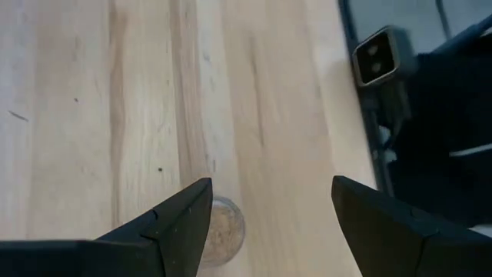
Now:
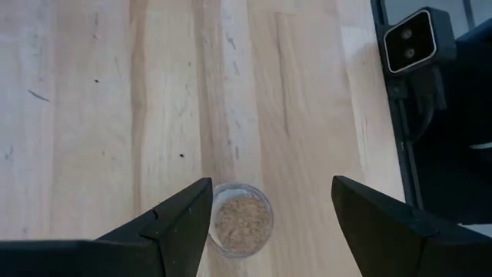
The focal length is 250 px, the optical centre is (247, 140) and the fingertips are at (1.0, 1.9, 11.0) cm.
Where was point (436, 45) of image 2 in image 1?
[398, 61]
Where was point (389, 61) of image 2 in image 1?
[360, 75]
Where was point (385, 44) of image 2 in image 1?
[356, 58]
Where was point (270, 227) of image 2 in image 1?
[242, 236]
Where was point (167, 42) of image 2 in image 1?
[146, 63]
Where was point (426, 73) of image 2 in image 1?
[393, 86]
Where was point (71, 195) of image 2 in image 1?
[48, 211]
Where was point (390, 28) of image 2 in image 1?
[359, 45]
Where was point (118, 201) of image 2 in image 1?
[96, 215]
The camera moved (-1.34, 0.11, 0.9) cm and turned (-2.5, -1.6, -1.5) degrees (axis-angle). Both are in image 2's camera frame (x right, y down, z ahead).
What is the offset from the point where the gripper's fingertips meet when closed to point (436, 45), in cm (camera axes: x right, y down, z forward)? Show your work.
Same point in image 1: (398, 61)
Lens distortion: small
Without the rotation = (398, 61) rotated by (2.5, 1.6, 1.5) degrees = (412, 52)
Shift in x = 412 - 436 = -24 px
Pixels from centre = 412 - 247 = 165 px
Depth = (focal length * move right - pixels from centre * move ahead) / shift = (250 * (-1.34) - 165 * 0.9) / (-24) = (-335 - 148.5) / (-24) = -483.5 / (-24) = 20.1 cm
Right of the camera ~ 15.4 cm
Down from the camera ~ -7.8 cm
From the fingertips = (right, down, depth) - fingertips = (15.4, -7.8, 20.1) - (1.0, 1.9, 11.0) = (14.4, -9.7, 9.1) cm
If I closed now, would that point be between the fingertips? no
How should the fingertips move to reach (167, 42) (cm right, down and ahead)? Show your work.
Same point in image 1: (146, 63)
Lens distortion: small, but the parallax is too slight for a reliable depth
Depth by eye ~ 19.1 cm
Right of the camera = (x - centre x) * depth / focal length = (167 - 247) * 19.1 / 250 = -6.1 cm
Down from the camera = (y - centre y) * depth / focal length = (42 - 140) * 19.1 / 250 = -7.5 cm
From the fingertips = (right, down, depth) - fingertips = (-6.1, -7.5, 19.1) - (1.0, 1.9, 11.0) = (-7.1, -9.4, 8.1) cm
If I closed now, would that point be between the fingertips? no
